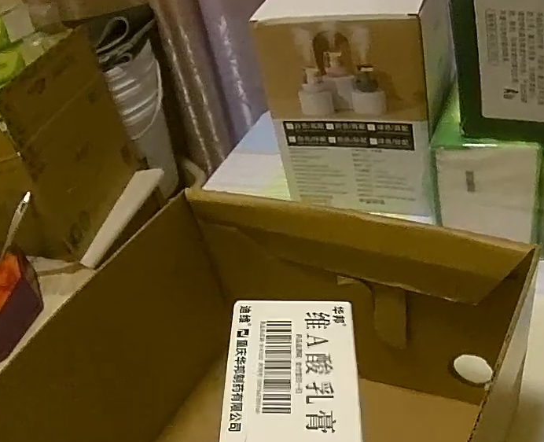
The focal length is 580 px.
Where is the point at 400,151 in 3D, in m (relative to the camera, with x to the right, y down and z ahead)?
(0.103, -0.059, 0.469)

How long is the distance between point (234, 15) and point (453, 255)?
1.410 m

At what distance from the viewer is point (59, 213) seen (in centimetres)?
114.4

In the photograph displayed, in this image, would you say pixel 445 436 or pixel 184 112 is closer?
pixel 445 436

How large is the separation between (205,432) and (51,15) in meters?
1.243

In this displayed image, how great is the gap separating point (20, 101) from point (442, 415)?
0.986 m

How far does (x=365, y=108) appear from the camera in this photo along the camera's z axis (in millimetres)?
458

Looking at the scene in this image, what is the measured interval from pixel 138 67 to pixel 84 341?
1252mm

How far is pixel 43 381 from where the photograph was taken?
285 mm

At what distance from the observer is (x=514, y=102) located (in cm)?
37.5

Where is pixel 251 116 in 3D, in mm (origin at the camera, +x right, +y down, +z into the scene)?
(-60, -303, 1686)

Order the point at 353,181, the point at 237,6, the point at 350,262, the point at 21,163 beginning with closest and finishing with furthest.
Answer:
the point at 350,262 < the point at 353,181 < the point at 21,163 < the point at 237,6

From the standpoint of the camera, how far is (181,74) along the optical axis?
1.623m

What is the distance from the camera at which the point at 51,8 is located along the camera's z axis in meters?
1.300

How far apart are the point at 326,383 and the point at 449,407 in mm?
223

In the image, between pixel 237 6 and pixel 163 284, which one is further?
pixel 237 6

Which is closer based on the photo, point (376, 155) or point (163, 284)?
point (163, 284)

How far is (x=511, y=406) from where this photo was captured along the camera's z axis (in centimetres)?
28.1

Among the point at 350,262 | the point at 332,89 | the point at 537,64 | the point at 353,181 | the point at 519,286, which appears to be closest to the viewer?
the point at 519,286

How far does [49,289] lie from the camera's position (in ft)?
3.439

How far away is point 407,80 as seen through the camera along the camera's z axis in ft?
1.411

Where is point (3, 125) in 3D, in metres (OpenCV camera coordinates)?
(-0.498, -0.200, 1.021)

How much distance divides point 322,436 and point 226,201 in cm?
22.4
